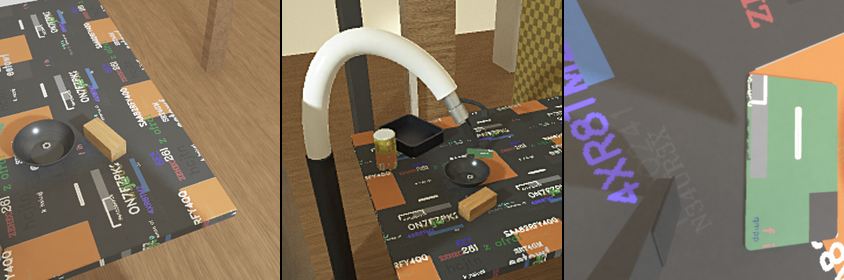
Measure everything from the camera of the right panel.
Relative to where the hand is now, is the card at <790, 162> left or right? right
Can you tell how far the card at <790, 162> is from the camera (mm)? about 117 mm
